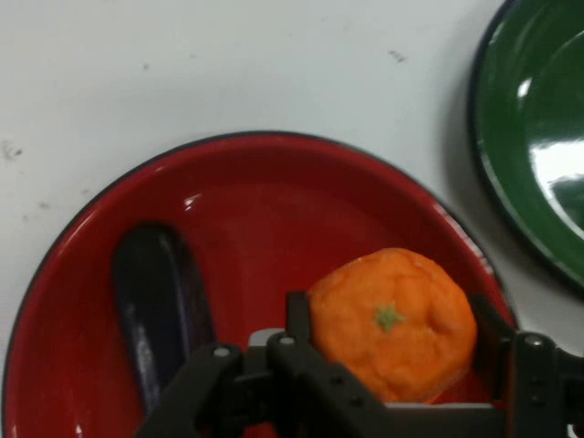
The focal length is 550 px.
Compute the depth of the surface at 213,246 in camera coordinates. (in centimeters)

29.2

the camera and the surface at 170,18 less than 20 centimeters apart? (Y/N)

N

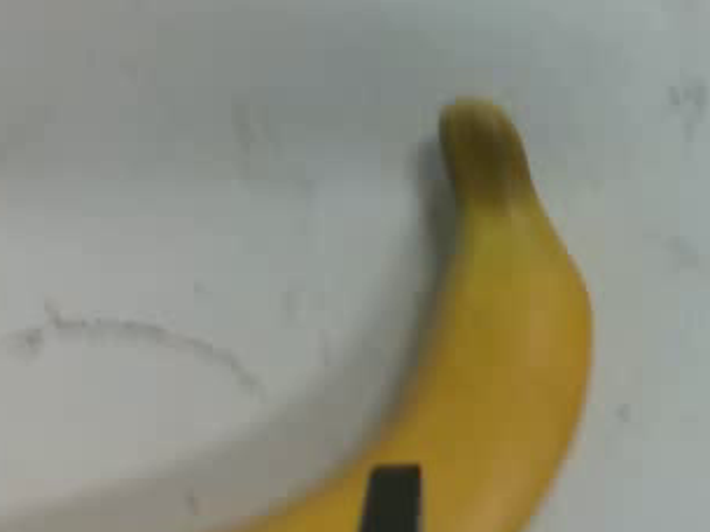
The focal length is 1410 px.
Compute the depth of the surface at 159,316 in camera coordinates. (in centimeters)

33.2

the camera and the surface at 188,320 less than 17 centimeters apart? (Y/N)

N

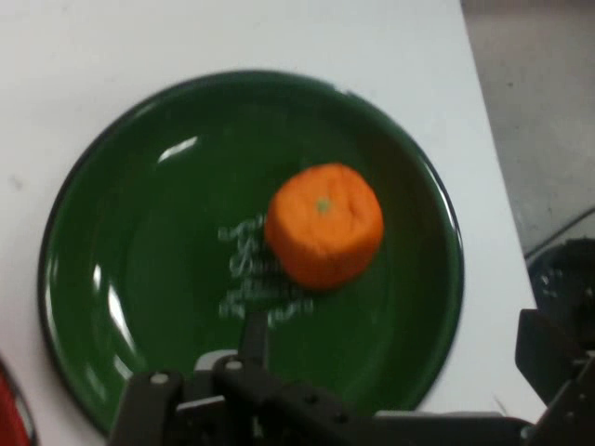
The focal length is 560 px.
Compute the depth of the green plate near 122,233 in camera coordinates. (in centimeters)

31.9

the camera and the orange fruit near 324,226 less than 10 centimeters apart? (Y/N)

N

